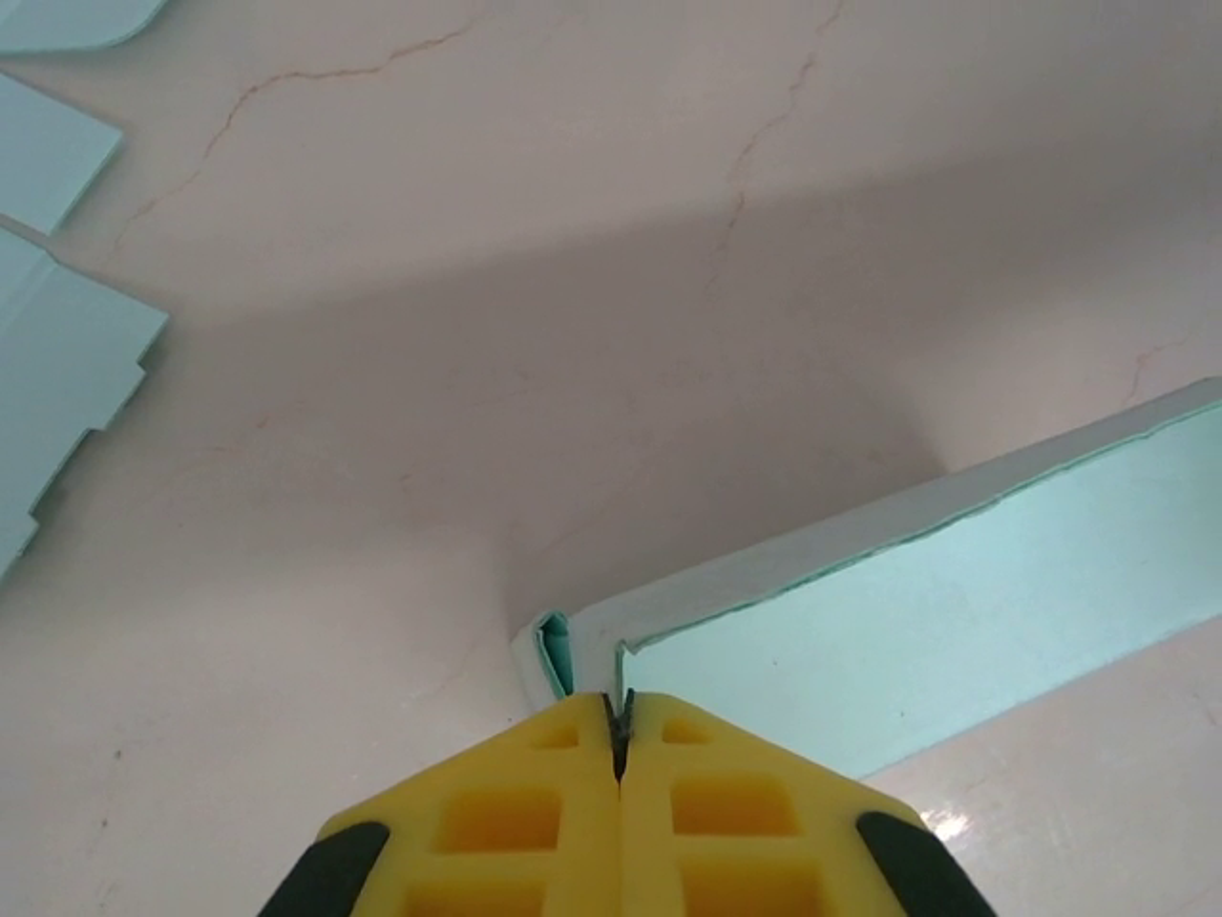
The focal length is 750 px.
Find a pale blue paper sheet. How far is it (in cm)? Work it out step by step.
Location: (52, 148)
Opposite edges: (10, 215), (62, 105)
Apparent span = sqrt((62 - 10)^2 + (215 - 105)^2) = 122 px
Real span: about 3.6 cm
Depth = focal length * real span / apparent span = 750 * 3.6 / 122 = 22.1 cm
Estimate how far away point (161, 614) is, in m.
0.197
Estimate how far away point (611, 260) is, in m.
0.241
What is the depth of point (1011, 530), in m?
0.132
